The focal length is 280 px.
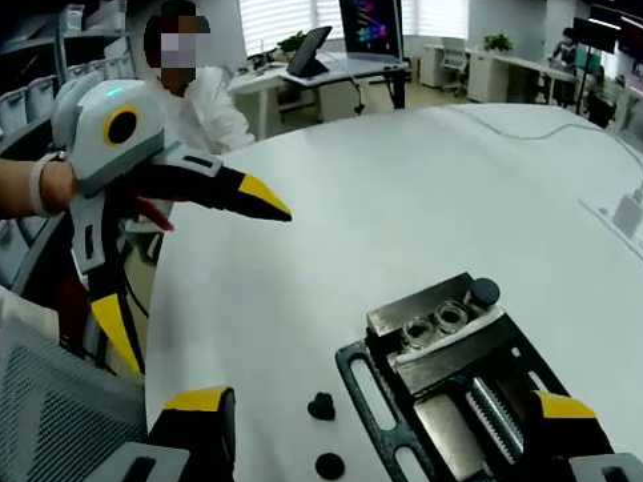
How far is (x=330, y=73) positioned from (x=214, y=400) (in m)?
0.679

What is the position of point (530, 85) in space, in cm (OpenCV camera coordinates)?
(287.0, -237.8, 280.2)

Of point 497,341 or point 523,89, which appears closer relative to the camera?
point 497,341

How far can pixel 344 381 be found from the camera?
0.178 meters

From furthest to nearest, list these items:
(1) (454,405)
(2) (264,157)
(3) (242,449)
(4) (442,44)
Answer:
1. (4) (442,44)
2. (2) (264,157)
3. (3) (242,449)
4. (1) (454,405)

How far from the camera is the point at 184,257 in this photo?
1.064ft

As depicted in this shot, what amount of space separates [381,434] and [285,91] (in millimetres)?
4163

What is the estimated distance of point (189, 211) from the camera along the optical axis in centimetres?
40.9

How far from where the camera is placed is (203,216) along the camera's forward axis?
38.8 centimetres

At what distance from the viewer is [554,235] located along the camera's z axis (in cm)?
24.2

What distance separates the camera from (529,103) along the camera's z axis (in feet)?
9.799

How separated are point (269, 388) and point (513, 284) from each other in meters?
0.225

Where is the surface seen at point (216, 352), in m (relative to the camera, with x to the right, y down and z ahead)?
(-0.094, 0.092, 0.218)

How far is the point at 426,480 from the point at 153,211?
0.986ft

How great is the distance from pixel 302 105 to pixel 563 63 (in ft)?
12.850

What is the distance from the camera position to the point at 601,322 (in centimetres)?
15.1

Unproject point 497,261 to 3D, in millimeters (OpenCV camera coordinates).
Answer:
(167, 18, 233)

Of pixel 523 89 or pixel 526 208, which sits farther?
pixel 523 89

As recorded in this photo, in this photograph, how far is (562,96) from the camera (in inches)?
96.67

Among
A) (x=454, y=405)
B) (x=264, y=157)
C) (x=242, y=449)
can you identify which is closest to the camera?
(x=454, y=405)

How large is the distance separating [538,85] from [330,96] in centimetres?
306.8

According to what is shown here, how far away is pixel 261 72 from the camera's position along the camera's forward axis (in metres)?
2.140

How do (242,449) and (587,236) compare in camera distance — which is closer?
(242,449)
